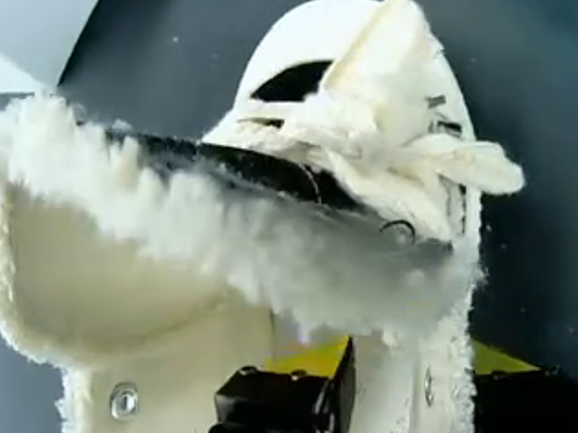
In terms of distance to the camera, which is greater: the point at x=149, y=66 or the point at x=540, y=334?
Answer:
The point at x=149, y=66
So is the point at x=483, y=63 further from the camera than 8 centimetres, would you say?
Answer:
Yes
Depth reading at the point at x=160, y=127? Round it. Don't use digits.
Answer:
Twenty centimetres
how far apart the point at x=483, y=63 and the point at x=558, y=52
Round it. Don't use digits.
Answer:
Four centimetres
